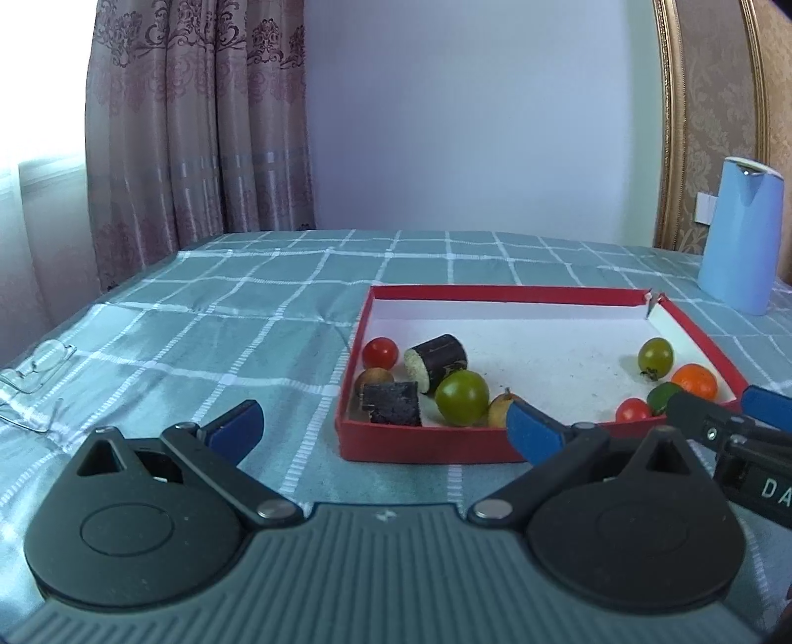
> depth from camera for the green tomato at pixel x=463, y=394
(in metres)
That's 0.210 metres.
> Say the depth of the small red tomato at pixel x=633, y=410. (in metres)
I'd say 0.189 metres.
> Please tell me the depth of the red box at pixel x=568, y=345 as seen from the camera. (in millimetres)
I'd estimate 298 millimetres.
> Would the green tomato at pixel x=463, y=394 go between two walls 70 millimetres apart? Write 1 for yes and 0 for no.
1
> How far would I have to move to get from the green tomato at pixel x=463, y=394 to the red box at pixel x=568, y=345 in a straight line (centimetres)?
About 14.6 centimetres, straight-line.
